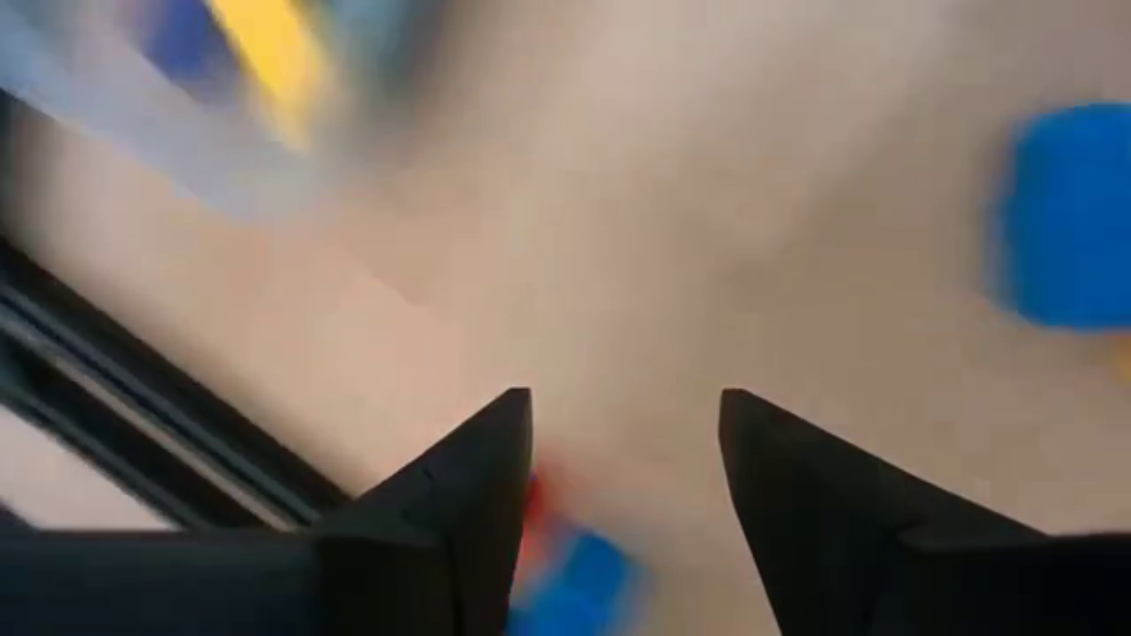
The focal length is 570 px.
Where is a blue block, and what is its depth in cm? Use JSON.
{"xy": [1066, 212], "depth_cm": 15.0}
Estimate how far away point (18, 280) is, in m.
0.27
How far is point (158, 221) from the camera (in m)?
0.26
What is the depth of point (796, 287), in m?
0.20
